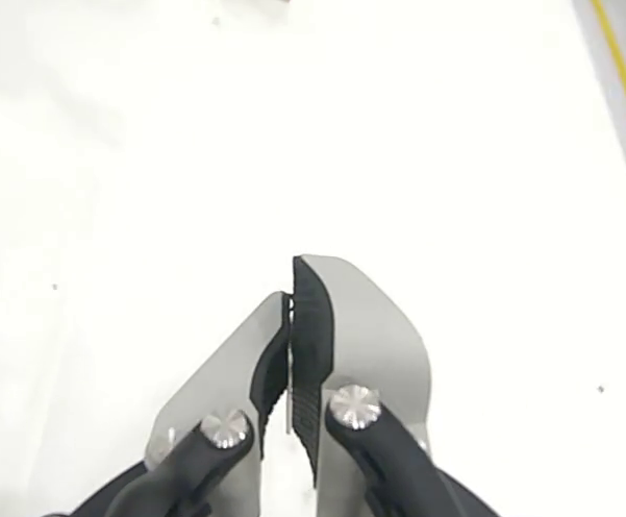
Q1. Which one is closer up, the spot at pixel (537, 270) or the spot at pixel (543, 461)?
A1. The spot at pixel (543, 461)

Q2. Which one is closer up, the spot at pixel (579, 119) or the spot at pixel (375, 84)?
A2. The spot at pixel (375, 84)

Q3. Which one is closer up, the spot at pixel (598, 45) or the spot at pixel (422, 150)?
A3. The spot at pixel (422, 150)

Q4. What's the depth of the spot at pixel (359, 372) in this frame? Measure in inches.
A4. 3.9 inches

